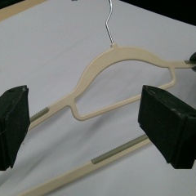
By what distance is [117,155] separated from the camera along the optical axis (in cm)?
22.6

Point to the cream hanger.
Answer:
(121, 78)

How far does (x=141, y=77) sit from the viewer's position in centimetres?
32.9

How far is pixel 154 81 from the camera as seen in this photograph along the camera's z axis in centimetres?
32.7

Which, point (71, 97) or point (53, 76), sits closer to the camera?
point (71, 97)

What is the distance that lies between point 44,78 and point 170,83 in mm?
192

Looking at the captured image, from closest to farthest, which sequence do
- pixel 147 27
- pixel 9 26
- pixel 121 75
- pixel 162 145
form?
pixel 162 145 → pixel 121 75 → pixel 9 26 → pixel 147 27

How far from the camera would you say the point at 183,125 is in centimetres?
7.8

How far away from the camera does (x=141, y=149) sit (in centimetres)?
23.7

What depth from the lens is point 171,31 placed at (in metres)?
0.455

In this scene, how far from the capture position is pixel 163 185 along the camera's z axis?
213mm

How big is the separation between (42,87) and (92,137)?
11.7cm

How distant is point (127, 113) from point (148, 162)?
2.85 inches

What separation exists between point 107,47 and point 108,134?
0.663 ft

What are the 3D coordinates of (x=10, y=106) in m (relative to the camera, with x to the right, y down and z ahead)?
(-0.040, 0.004, 0.077)

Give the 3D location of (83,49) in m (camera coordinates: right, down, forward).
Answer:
(-0.030, -0.099, 0.359)

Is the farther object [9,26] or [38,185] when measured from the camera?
[9,26]

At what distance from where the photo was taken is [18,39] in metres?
0.352
